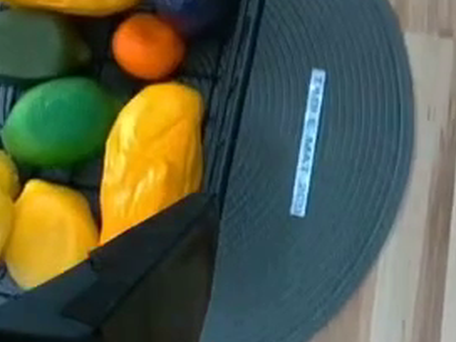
The straight-line distance between the darker green fruit seen at (57, 126) and the small orange fruit seen at (146, 42) is 2.8 inches.
The estimated width of the small orange fruit seen at (146, 42) is 1.7 inches.
By my estimate, the darker green fruit seen at (57, 126) is 12.0 inches from the camera.
From the viewpoint of this photo, the small orange fruit seen at (146, 42) is 13.1 inches away.
A grasp on the darker green fruit seen at (57, 126) requires a jaw opening of about 2.1 inches.
